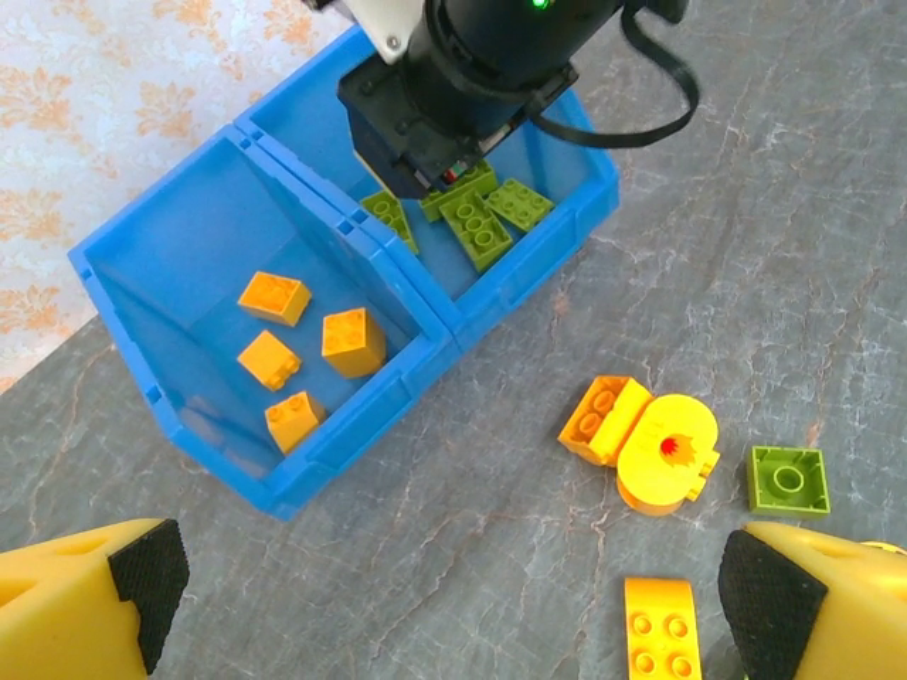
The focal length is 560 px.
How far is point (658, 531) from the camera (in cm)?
30.3
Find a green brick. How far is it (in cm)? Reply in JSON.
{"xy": [788, 485], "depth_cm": 28.7}
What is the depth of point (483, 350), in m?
0.390
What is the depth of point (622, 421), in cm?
30.6
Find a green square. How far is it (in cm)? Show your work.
Pixel: (479, 180)
Edges: (426, 214), (493, 172)
Size in pixels = √((493 − 426)² + (214 − 172)²) = 79 px
Actual size ≈ 6.2 cm
Distance = focal length × actual size / size in pixels = 560 × 6.2 / 79 = 43.9 cm
